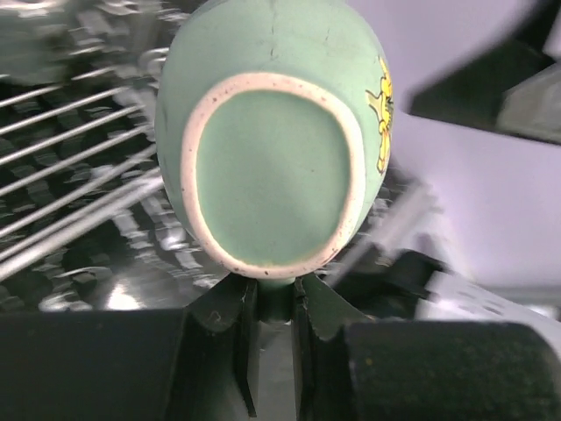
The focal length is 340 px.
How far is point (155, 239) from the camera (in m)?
0.397
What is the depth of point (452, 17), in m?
0.520
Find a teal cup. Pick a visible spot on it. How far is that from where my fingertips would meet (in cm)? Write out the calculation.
Where the fingertips would meet: at (277, 258), depth ≈ 14.9 cm
Teal cup: at (275, 104), depth ≈ 7.1 cm
Ahead = object depth - fingertip depth = 7.1 - 14.9 = -7.8 cm
Right of the fingertips ≈ 0.1 cm
Down from the fingertips ≈ -4.2 cm
Total distance = sqrt(ahead^2 + right^2 + down^2) = sqrt((-7.8)^2 + 0.1^2 + (-4.2)^2) = 8.9 cm
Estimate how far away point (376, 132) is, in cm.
8.3
